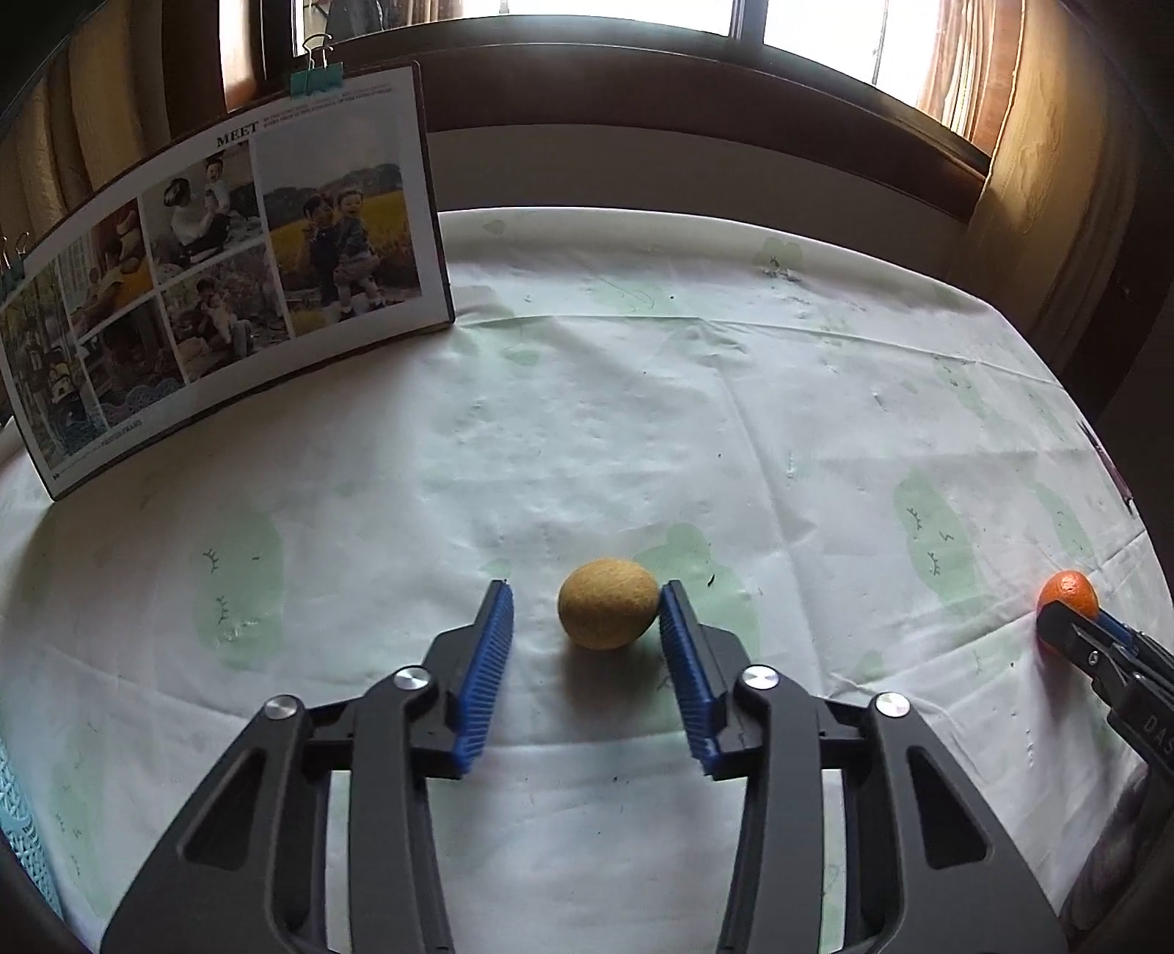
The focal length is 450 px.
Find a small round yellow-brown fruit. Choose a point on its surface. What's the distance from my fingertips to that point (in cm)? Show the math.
Where the fingertips would meet: at (581, 599), depth ~ 13.1 cm
Small round yellow-brown fruit: at (607, 604), depth ~ 10.9 cm
Ahead = object depth - fingertip depth = 10.9 - 13.1 = -2.2 cm
Right of the fingertips ~ 0.7 cm
Down from the fingertips ~ -0.5 cm
Distance = sqrt(ahead**2 + right**2 + down**2) = sqrt((-2.2)**2 + 0.7**2 + (-0.5)**2) = 2.4 cm
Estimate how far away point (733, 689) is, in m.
0.076
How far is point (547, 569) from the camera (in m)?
0.135
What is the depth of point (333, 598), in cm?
12.3
